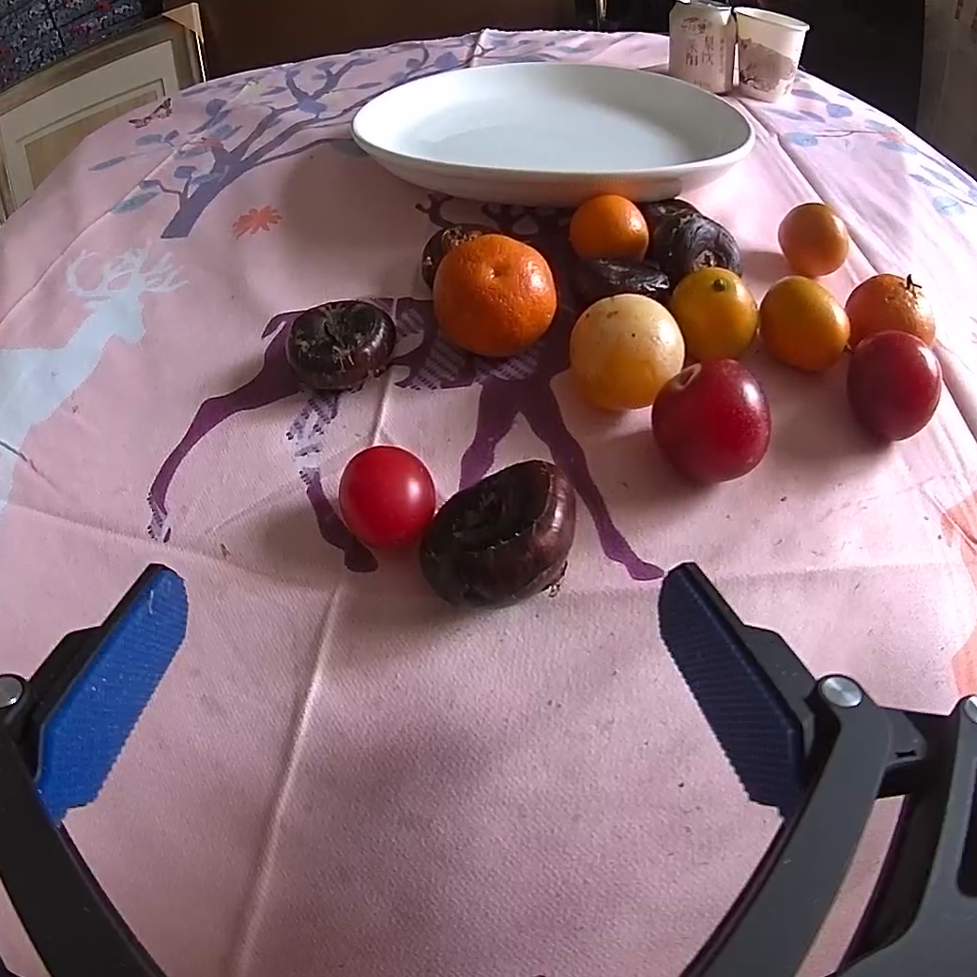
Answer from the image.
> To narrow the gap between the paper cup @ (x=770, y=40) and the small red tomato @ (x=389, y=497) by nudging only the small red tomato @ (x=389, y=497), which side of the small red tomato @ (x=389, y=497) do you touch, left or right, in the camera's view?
Left.
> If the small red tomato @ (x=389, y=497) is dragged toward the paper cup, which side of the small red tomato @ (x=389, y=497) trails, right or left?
Left.
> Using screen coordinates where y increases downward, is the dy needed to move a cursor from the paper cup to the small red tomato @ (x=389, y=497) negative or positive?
Positive.
